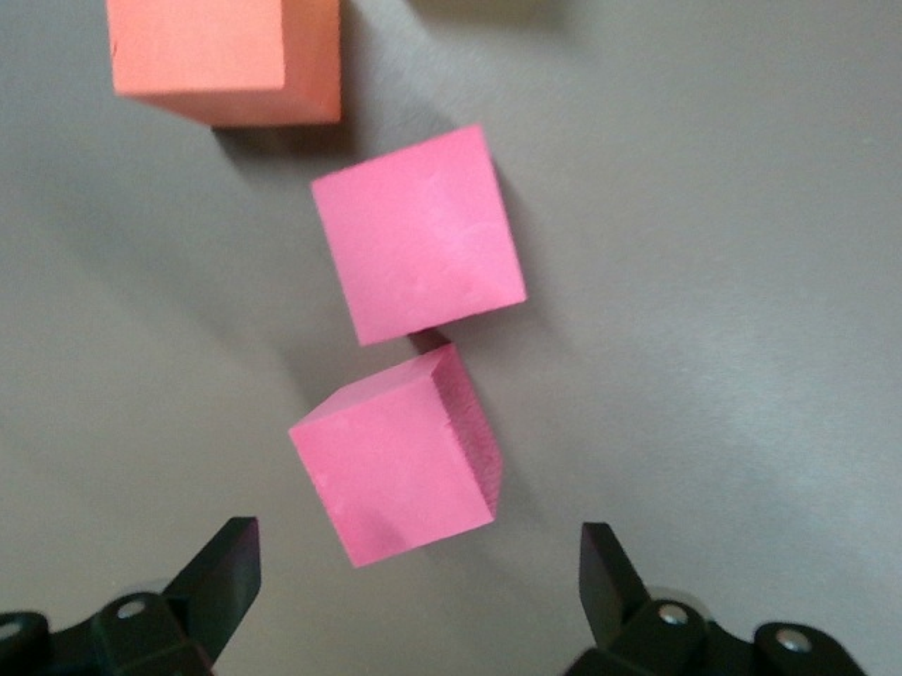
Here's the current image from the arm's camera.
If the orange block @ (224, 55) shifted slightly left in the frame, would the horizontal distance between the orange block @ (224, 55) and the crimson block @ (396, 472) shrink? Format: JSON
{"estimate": "no"}

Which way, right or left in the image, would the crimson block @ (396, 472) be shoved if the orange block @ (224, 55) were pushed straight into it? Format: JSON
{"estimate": "right"}

